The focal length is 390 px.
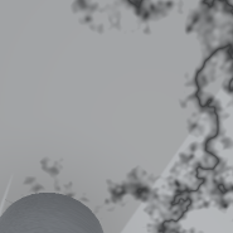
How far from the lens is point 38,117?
199mm

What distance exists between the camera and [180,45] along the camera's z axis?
19.4 cm

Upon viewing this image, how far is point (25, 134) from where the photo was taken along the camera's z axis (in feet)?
0.66

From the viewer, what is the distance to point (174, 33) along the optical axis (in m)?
0.19

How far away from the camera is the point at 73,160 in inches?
8.10

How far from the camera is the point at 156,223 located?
0.22 meters

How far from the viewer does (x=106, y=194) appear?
0.693 ft

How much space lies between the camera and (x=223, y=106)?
0.20 m

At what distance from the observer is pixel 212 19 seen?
19.2cm
